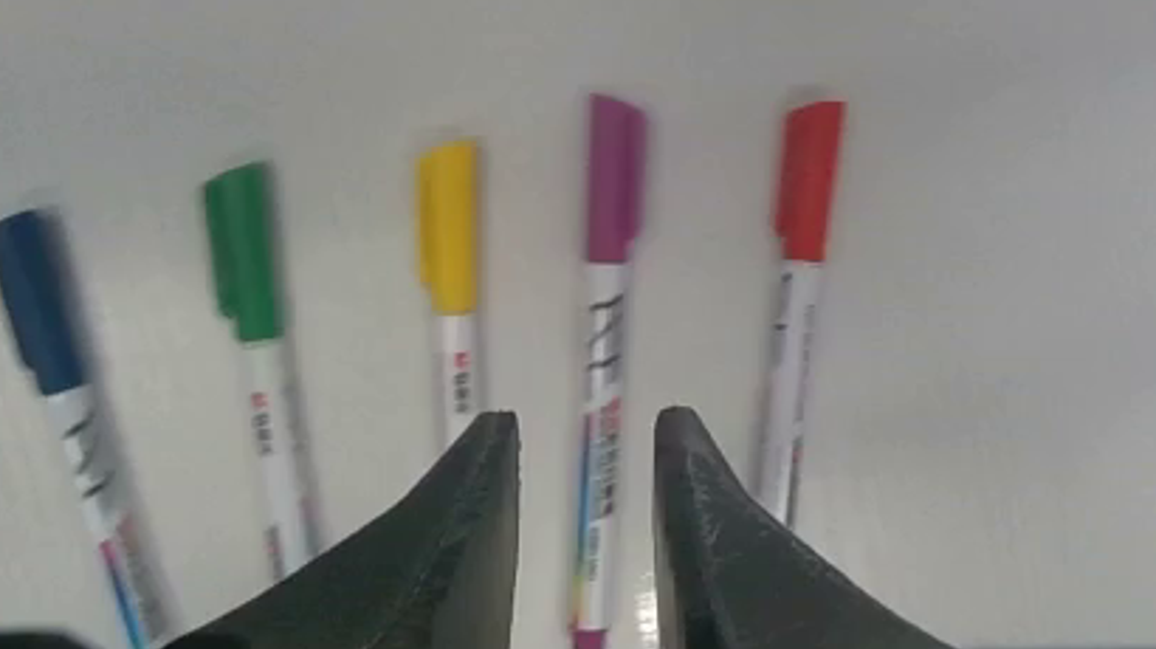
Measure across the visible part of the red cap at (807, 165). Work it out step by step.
Real size ≈ 4.0 cm
Edge pixels: (795, 257), (816, 103)
Size in pixels = √((816 - 795)² + (257 - 103)²) = 155 px
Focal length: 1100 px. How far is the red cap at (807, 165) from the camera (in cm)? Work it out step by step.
Distance = focal length · real size / size in pixels = 1100 · 4.0 / 155 = 28.4 cm
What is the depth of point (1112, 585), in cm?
31.1
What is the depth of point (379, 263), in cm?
26.7
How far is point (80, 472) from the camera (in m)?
0.256
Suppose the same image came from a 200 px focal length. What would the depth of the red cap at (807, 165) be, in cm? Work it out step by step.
Distance = focal length · real size / size in pixels = 200 · 4.0 / 155 = 5.2 cm
